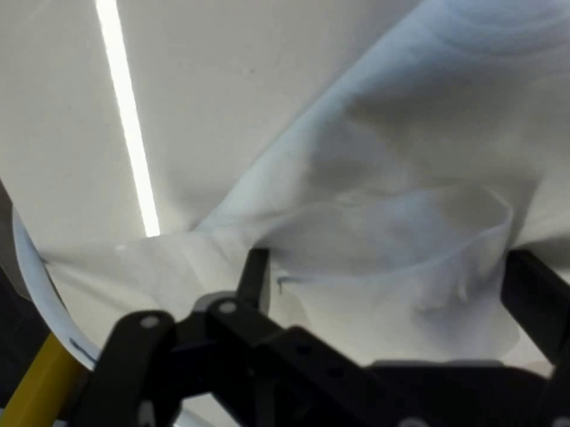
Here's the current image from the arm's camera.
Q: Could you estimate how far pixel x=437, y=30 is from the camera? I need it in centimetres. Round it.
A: It's roughly 10 cm from the lens.
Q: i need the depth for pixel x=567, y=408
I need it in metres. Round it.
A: It's 0.07 m away.
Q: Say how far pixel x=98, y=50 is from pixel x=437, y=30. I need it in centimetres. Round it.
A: 9 cm
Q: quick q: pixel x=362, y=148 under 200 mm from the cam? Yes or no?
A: Yes
